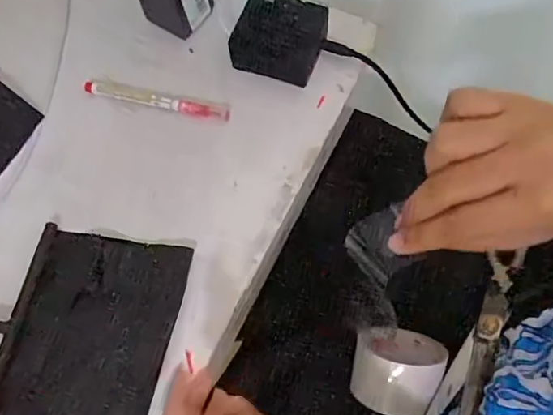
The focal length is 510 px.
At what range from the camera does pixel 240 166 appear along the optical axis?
0.456 m

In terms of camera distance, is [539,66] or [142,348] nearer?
[142,348]

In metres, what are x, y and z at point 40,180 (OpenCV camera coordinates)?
(-0.206, -0.022, 0.461)

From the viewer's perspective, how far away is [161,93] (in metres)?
0.501

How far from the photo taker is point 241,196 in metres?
0.444

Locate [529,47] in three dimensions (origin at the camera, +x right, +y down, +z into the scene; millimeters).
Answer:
(307, -192, 620)

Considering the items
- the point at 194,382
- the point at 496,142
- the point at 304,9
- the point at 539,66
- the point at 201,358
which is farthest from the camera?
the point at 539,66

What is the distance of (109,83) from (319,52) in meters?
0.202

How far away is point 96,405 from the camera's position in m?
0.376

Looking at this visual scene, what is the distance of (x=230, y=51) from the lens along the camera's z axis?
1.599 ft

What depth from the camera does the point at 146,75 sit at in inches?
20.06

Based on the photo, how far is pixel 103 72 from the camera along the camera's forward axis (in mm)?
510

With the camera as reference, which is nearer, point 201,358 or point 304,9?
point 201,358

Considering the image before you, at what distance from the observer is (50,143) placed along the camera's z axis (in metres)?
0.473

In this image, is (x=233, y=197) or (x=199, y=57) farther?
(x=199, y=57)

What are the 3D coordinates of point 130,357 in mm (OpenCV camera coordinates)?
(-113, 117, 393)

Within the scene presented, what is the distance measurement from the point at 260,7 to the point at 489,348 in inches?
14.23

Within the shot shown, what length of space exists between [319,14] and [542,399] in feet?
1.228

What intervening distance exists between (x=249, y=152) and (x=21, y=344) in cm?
24.1

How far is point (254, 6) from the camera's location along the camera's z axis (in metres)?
0.479

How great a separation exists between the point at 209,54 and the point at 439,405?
0.381m

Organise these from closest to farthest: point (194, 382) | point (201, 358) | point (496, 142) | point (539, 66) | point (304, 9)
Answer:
point (496, 142) < point (194, 382) < point (201, 358) < point (304, 9) < point (539, 66)

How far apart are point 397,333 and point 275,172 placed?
0.190 m
